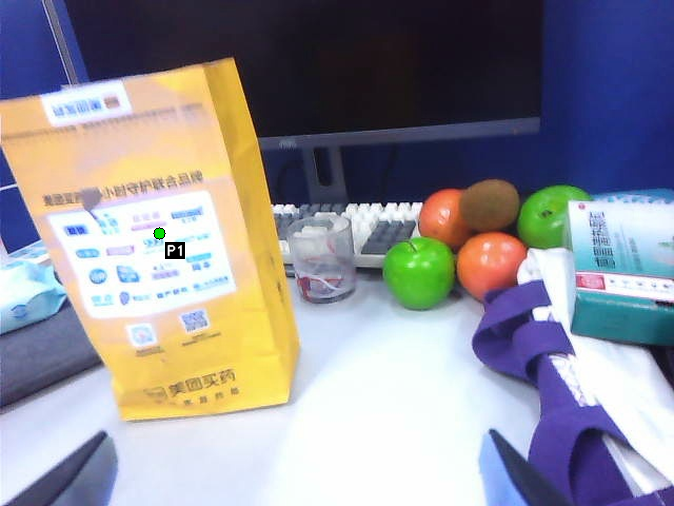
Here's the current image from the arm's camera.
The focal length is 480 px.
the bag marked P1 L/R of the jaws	Left
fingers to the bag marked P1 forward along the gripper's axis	236 millimetres
